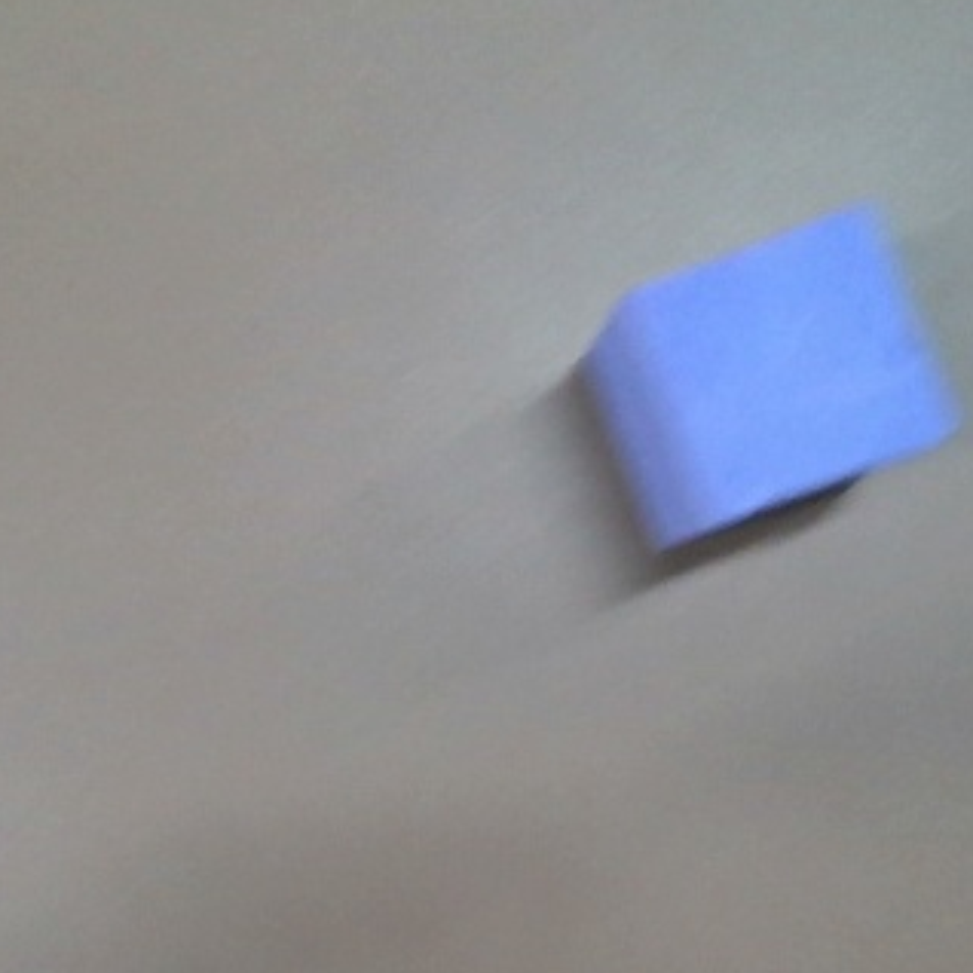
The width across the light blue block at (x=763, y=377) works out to 76 millimeters.
